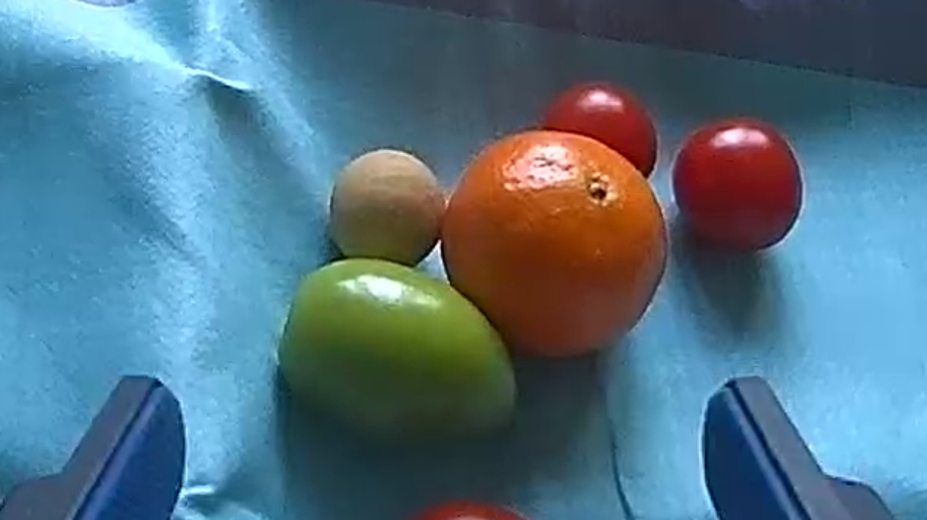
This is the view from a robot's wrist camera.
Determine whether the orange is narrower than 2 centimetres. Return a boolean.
False
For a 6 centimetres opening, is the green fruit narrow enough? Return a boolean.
True
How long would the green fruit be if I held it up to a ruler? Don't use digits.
Four centimetres
